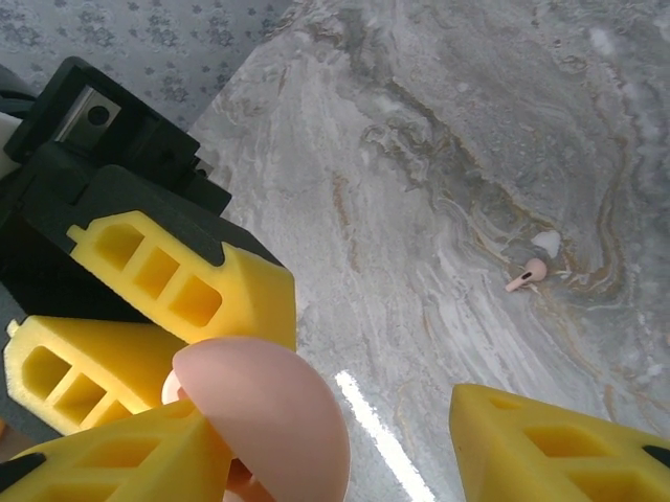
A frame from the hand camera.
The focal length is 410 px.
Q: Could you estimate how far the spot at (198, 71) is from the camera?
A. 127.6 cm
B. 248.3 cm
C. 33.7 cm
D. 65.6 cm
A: D
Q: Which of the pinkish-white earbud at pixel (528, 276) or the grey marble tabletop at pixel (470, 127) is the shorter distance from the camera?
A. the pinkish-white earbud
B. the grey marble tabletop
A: A
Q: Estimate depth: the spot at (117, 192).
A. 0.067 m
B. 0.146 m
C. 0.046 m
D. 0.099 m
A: D
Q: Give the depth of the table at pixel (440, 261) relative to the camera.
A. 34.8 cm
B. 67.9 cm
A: A
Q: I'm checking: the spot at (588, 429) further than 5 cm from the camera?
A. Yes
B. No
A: A
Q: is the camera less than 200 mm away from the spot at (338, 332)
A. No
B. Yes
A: A
